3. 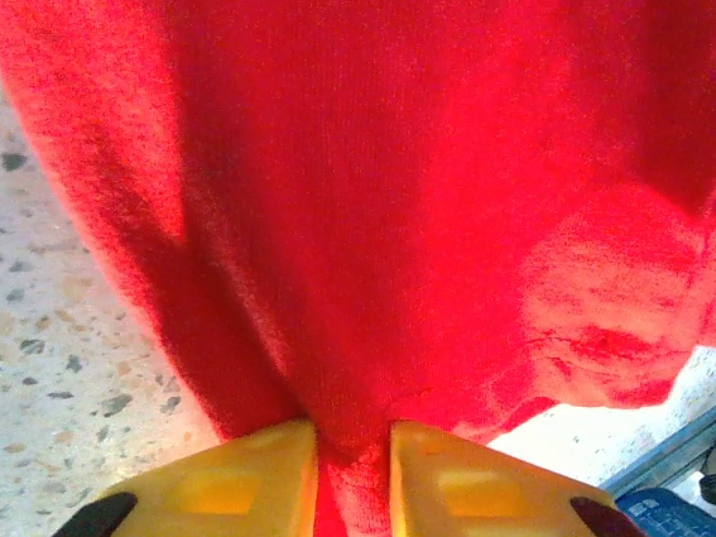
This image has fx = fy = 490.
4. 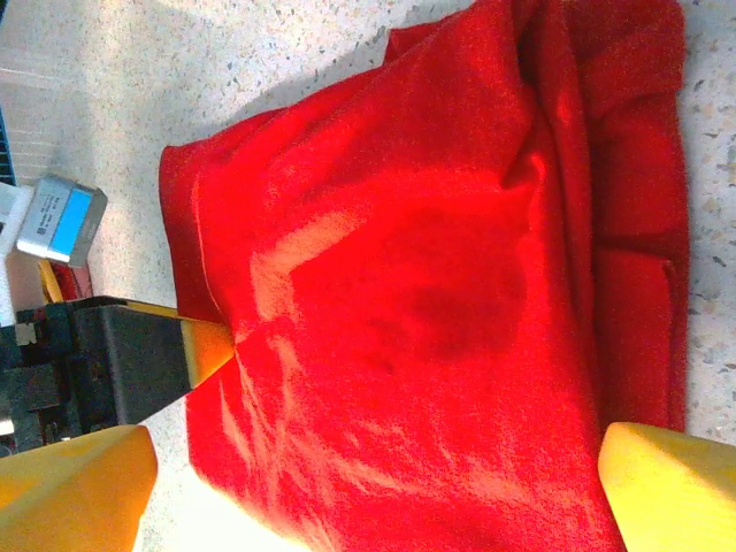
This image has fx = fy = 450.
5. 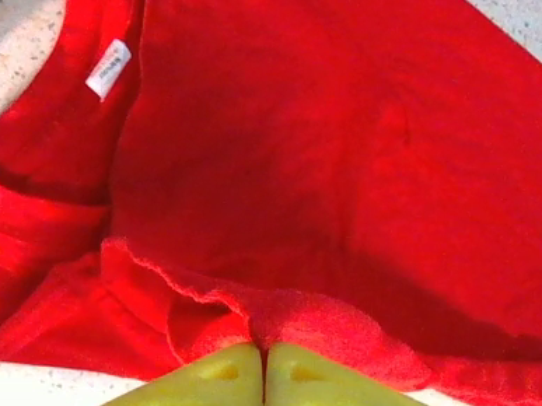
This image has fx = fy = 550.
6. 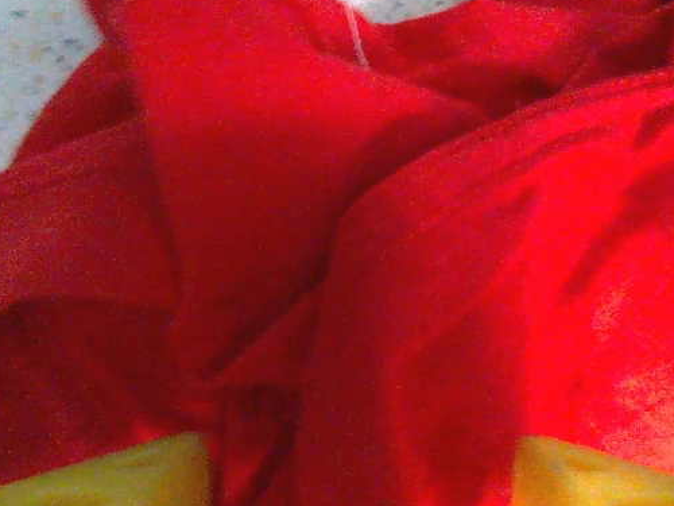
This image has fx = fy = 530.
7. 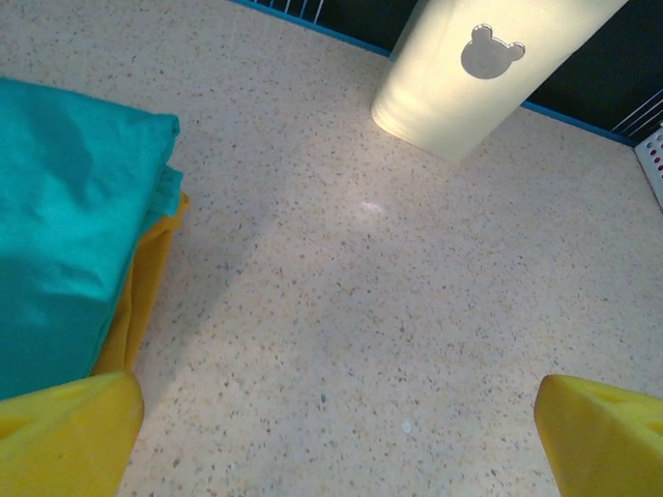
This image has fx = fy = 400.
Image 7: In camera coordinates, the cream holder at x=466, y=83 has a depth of 355 mm.
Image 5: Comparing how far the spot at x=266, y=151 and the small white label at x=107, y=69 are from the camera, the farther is the spot at x=266, y=151.
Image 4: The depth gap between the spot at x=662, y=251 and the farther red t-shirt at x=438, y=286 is 41 mm.
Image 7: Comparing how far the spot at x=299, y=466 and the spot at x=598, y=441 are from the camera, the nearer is the spot at x=598, y=441.
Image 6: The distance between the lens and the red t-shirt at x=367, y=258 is 86 mm.
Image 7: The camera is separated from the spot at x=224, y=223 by 304 mm.
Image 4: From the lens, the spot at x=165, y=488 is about 415 mm away.
